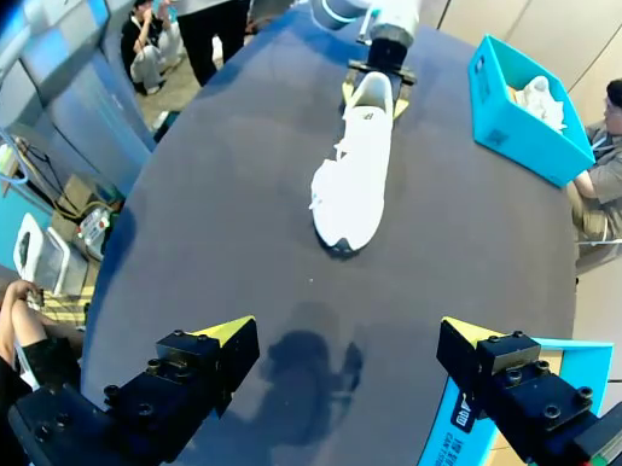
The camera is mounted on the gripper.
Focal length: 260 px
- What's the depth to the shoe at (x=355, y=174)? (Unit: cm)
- It's 32.7 cm away.
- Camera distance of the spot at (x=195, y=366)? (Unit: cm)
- Maybe 6.9 cm.
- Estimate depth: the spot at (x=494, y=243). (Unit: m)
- It's roughly 0.371 m from the lens.
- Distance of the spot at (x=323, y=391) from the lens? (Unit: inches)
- Roughly 12.1 in from the viewpoint.
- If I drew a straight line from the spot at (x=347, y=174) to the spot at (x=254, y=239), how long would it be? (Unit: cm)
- Estimated: 16.9 cm.
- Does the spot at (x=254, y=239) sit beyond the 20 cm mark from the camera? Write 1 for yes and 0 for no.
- 1
